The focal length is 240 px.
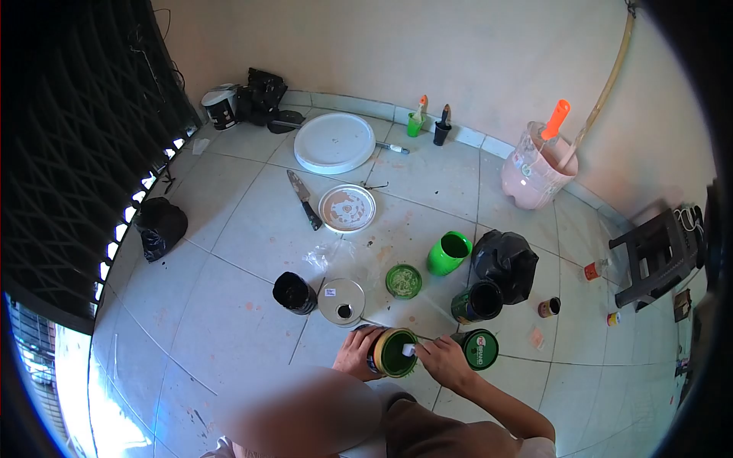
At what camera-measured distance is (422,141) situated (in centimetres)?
88.4

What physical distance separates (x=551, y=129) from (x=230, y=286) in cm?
96.7

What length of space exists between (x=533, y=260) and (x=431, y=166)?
49.1 centimetres

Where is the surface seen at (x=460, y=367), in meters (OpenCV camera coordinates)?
(0.161, 0.216, 0.322)

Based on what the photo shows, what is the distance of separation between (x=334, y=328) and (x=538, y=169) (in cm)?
77.3

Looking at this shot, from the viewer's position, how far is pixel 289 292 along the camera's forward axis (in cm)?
59.5

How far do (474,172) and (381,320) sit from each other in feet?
2.122

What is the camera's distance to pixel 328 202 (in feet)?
2.424

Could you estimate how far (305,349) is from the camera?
0.550m

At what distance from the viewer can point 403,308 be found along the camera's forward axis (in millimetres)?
610

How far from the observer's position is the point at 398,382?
51.6 centimetres

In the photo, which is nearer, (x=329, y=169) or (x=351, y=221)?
(x=351, y=221)

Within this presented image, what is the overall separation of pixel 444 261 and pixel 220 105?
114.6 cm

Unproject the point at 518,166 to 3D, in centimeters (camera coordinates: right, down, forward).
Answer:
(51.6, -23.7, 63.8)

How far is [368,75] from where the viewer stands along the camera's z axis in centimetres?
80.3

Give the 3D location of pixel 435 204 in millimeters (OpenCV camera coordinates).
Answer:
(237, -109, 748)

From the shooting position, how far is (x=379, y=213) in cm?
73.3

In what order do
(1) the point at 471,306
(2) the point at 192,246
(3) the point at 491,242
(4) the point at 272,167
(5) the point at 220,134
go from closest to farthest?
(1) the point at 471,306, (3) the point at 491,242, (2) the point at 192,246, (4) the point at 272,167, (5) the point at 220,134

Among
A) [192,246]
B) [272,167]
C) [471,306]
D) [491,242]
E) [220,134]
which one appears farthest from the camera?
[220,134]

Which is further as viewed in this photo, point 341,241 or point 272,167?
point 272,167

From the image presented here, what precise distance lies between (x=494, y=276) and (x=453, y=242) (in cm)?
13.9

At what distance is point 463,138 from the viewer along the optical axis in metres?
0.867

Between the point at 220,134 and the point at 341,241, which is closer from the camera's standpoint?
the point at 341,241
